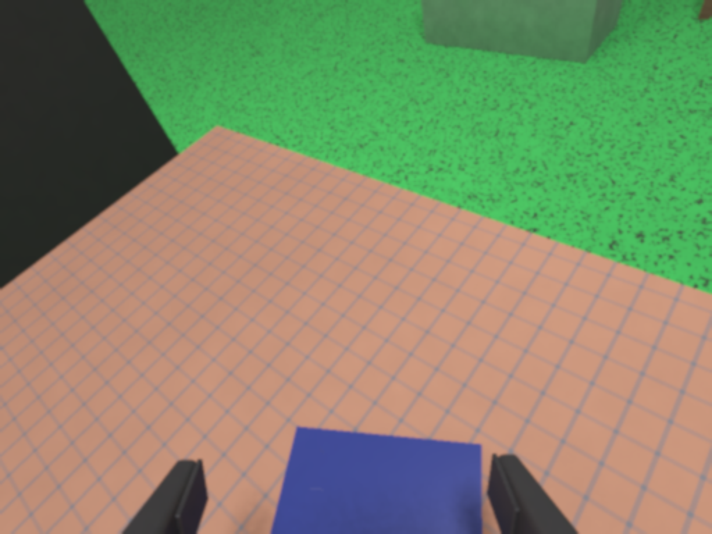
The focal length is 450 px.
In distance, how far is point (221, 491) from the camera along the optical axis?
216 mm

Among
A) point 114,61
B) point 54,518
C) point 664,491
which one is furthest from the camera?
point 114,61

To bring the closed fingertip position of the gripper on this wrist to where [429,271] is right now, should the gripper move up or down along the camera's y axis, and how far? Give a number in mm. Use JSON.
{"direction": "up", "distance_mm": 59}

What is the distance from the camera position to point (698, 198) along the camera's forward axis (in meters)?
1.092

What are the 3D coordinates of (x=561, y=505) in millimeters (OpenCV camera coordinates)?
(84, 97, 183)

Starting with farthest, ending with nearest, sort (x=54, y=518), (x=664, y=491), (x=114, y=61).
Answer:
(x=114, y=61)
(x=54, y=518)
(x=664, y=491)

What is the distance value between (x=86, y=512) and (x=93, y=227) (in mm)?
238

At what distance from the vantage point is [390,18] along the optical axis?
2.134 meters

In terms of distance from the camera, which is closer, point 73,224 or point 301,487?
point 301,487

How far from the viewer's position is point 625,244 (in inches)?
41.49

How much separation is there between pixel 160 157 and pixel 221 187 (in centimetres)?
26.8

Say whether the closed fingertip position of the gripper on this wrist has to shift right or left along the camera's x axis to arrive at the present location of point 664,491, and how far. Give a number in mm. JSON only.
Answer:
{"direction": "right", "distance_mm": 125}

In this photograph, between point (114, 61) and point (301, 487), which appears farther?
point (114, 61)

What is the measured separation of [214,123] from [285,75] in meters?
0.395

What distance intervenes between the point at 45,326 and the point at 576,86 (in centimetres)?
163.0

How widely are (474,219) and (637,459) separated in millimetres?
159

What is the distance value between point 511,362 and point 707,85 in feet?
5.245

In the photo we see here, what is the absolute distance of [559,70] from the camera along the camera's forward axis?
1562mm

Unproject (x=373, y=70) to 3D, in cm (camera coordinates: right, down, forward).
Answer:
(7.2, -81.0, 184.9)

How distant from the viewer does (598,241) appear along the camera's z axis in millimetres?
1075

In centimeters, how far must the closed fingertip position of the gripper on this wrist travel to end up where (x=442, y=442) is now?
8.6

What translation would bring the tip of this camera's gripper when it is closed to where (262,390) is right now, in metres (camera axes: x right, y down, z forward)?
(-0.049, 0.005, 0.113)

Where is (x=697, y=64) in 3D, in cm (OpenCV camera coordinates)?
(107.9, -64.0, 141.9)

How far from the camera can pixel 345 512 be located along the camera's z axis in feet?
0.645

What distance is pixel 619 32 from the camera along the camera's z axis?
163.2cm

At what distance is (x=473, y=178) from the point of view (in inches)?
51.45

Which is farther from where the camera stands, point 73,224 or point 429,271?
point 73,224
